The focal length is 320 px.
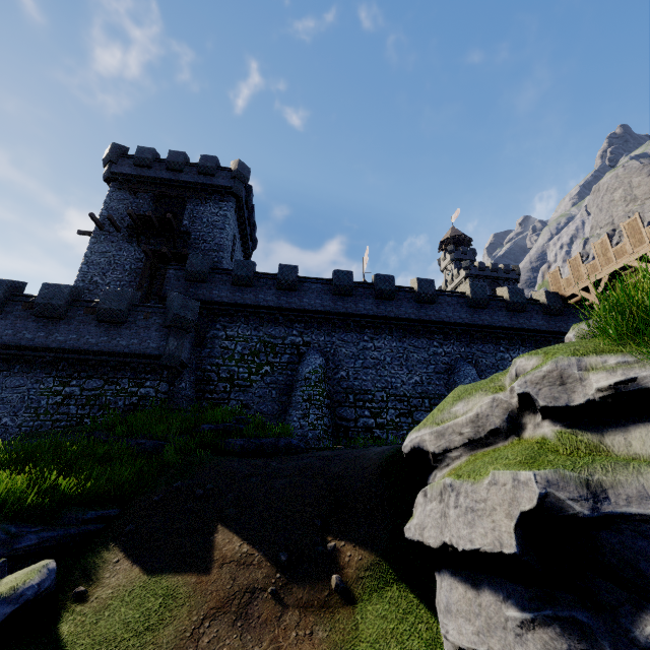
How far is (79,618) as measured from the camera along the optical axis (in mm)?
5922

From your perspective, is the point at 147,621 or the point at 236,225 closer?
the point at 147,621

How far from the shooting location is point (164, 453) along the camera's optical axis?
12.0 metres

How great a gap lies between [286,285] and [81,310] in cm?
1153

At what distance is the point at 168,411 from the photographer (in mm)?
15430

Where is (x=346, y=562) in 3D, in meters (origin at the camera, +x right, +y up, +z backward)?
(0.51, -5.55, -7.61)

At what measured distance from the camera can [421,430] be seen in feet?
20.1

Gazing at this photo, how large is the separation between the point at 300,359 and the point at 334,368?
2.33 meters

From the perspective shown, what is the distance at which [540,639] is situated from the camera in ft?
11.3

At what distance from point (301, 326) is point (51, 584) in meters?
17.1

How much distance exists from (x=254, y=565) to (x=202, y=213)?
2529 centimetres

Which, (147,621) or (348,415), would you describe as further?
(348,415)

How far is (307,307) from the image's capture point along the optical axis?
22031 mm

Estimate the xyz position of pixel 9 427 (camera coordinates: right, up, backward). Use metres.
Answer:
(-14.82, -4.80, -15.27)

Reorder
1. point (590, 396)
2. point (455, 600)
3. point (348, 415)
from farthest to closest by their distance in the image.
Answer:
point (348, 415)
point (455, 600)
point (590, 396)

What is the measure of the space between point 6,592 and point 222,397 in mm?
14890

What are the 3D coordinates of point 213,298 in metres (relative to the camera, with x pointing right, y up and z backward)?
(-7.32, 1.77, -21.41)

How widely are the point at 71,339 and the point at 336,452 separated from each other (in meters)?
14.5

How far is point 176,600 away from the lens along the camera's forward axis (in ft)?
21.0

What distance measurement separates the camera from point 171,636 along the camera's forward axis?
5719mm

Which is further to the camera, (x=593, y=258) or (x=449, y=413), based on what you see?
(x=593, y=258)

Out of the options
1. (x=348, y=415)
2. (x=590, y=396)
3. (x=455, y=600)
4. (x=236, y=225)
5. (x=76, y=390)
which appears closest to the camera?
(x=590, y=396)

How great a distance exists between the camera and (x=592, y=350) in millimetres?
4363
